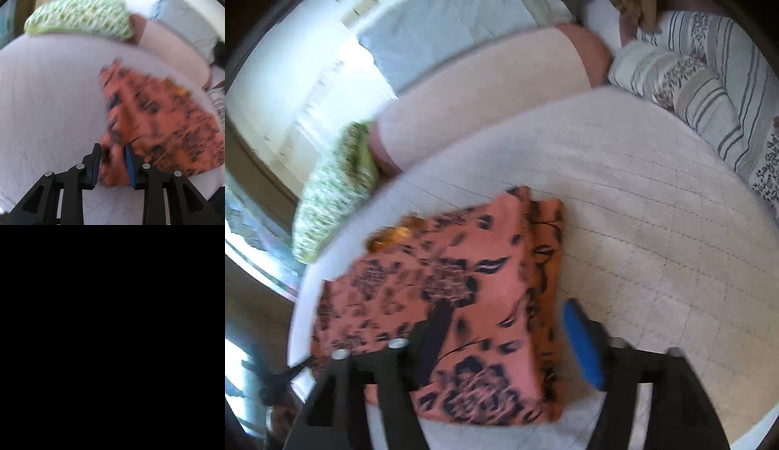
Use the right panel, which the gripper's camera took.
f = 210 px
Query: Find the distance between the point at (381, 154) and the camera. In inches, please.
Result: 21.8 inches
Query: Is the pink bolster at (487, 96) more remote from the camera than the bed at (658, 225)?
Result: yes
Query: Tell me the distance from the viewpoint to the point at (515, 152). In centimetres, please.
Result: 36.0 centimetres
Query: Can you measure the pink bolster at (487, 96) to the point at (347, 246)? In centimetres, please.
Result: 53.9 centimetres
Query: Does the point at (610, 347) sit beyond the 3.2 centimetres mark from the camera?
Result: yes
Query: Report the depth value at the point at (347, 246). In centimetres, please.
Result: 46.7 centimetres
